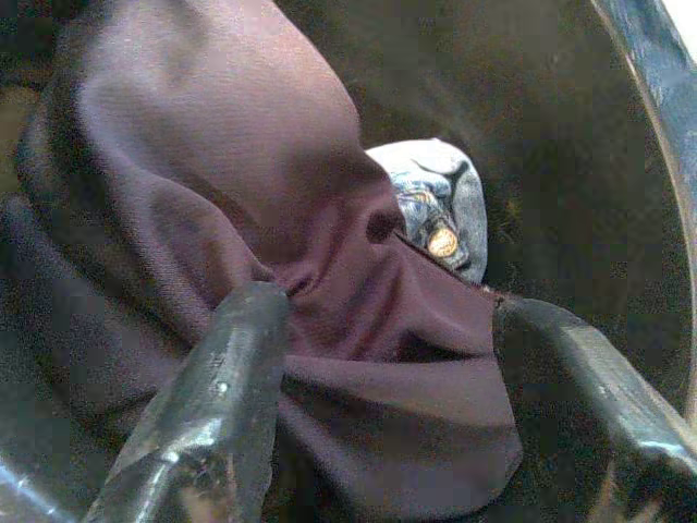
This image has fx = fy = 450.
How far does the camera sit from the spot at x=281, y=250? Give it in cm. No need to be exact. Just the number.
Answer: 14
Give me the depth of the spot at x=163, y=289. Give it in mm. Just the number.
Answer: 103
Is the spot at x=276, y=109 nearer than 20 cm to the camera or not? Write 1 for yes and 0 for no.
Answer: 1
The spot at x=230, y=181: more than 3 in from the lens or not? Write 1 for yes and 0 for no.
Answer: 1
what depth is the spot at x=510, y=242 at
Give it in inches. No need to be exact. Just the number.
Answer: 13
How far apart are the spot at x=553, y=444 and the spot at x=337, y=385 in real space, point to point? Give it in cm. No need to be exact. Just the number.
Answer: 6
